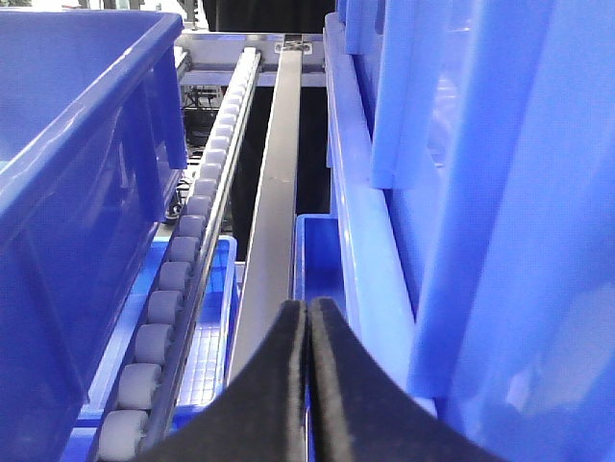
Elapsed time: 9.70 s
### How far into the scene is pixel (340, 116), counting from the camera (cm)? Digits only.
31.4

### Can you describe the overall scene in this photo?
The camera looks along a rack with metal rails and a row of pale rollers running away from it. Large blue plastic bins stand on both sides, and more blue plastic can be seen lower down between the rails. A dark, tapered shape, probably part of the gripper, reaches in from the bottom edge.

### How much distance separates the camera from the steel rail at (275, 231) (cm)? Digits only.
43.7

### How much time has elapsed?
The elapsed time is 9.70 s.

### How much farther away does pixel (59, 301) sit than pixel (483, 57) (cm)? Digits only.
14.1

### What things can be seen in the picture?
There are blue plastic bins, metal rails, a row of pale rollers and a dark tapered shape at the bottom edge.

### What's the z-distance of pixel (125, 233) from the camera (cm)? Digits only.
35.8

